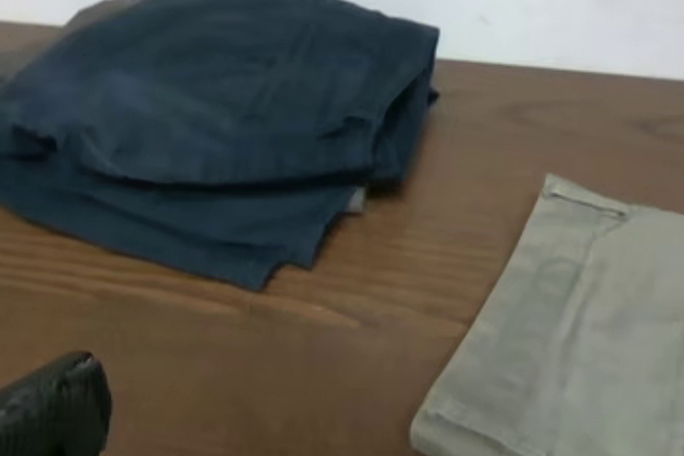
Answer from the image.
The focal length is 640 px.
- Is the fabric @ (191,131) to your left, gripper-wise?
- Yep.
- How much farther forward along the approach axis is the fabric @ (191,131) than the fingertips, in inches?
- Around 11.2 in forward.
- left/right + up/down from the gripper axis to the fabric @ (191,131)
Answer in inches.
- Go 5.3 in left and 3.3 in down.
